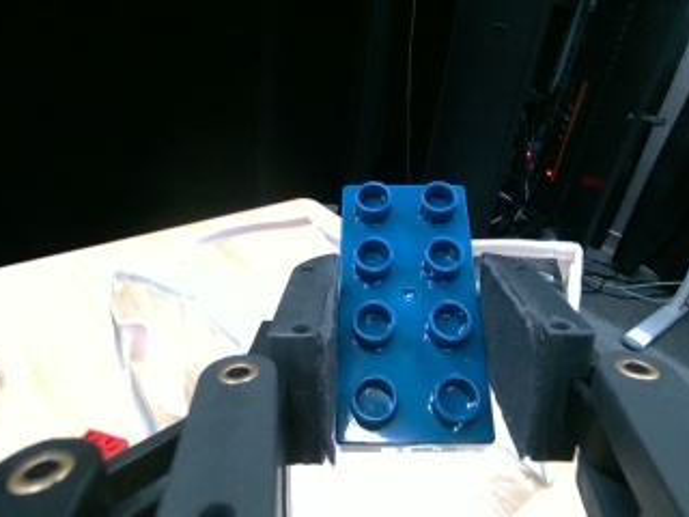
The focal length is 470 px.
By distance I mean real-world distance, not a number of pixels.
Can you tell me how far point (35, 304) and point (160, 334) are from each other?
0.273 m

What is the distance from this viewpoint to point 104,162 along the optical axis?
133.8cm

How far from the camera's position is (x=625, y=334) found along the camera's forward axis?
5.324 ft

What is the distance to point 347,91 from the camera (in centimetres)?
164.2

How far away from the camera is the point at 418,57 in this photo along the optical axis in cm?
157.3

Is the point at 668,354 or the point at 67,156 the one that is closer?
the point at 67,156

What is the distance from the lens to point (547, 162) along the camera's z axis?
2051mm

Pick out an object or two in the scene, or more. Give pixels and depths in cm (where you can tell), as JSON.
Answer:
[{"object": "red brick", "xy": [106, 442]}, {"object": "blue eight-stud brick", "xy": [408, 317], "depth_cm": 10.8}, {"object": "wooden bench", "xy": [33, 332], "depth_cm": 45.3}, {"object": "clear bag", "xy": [160, 324]}]

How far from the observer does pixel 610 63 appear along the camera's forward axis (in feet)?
5.800

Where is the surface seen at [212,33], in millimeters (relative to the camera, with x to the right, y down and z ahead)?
(-367, -628, 1322)

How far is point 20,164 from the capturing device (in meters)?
1.222

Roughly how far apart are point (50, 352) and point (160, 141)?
1.085 meters

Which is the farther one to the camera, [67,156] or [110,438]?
[67,156]

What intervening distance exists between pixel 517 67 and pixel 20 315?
4.734ft

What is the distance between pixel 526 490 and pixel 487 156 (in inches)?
54.97

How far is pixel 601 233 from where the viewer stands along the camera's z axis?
205.4 centimetres

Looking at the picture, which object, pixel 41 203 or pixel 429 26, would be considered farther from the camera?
pixel 429 26

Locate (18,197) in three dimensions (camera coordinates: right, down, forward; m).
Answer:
(-0.844, -0.160, 1.258)
